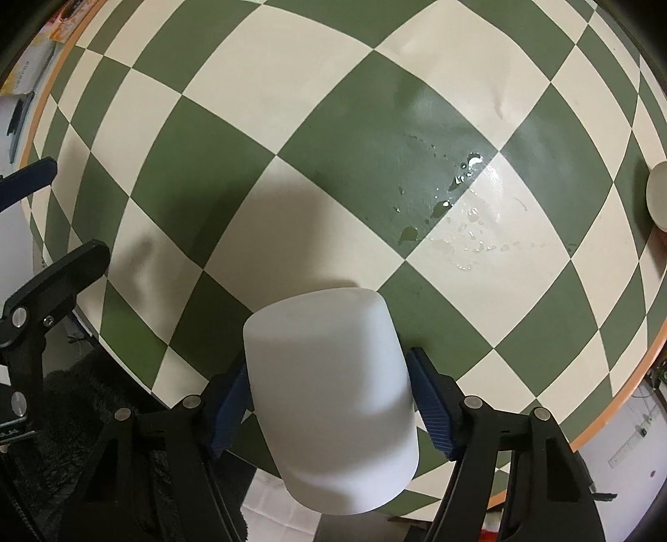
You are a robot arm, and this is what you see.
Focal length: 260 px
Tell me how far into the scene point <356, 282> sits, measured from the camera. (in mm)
About 120 millimetres.
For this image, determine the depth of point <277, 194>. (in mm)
About 109 millimetres.
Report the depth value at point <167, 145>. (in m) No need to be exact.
About 0.10 metres.
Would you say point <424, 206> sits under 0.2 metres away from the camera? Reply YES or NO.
YES.
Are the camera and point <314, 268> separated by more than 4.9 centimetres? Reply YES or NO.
YES.
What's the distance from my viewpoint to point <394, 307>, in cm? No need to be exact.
About 12 centimetres.
